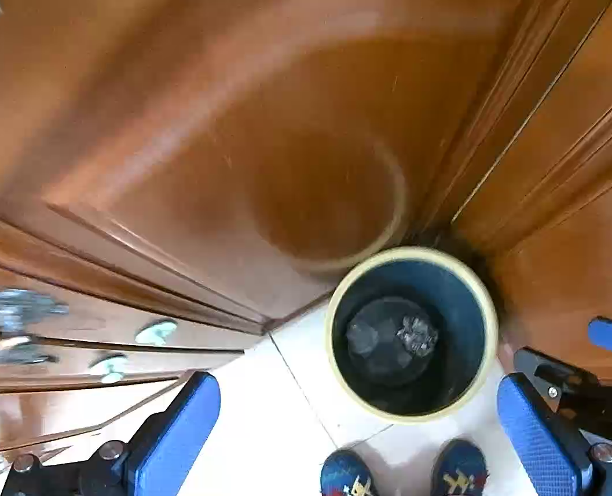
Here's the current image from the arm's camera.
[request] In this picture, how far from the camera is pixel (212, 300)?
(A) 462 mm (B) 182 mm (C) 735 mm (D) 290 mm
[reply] D
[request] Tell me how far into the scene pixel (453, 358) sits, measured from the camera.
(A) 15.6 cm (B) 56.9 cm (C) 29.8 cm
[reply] B
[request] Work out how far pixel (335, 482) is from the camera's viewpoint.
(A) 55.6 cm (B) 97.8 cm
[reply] A
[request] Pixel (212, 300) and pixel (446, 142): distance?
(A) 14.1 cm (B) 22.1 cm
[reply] B
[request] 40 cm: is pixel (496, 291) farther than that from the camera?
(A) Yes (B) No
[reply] A
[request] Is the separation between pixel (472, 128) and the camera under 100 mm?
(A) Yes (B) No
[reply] B
